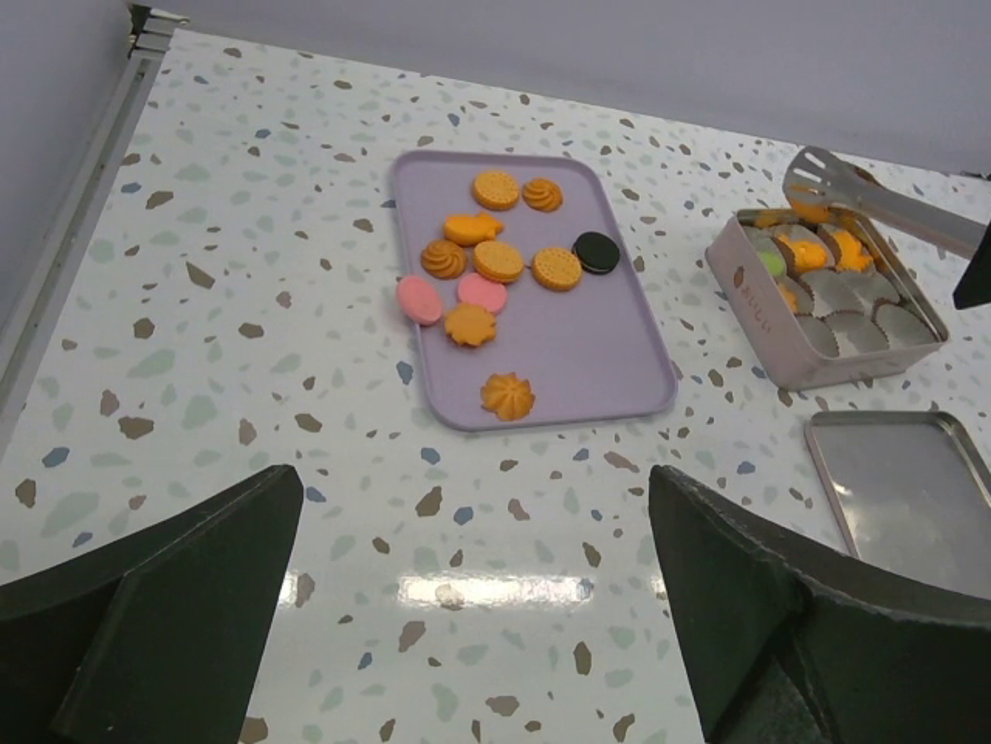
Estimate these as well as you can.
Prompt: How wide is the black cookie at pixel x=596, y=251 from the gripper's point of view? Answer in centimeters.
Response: 4.6 cm

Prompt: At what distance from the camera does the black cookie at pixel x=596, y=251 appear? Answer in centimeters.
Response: 58.3 cm

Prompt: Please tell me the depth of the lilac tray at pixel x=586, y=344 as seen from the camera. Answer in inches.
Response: 21.1 in

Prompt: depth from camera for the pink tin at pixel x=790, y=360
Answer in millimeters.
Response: 548 mm

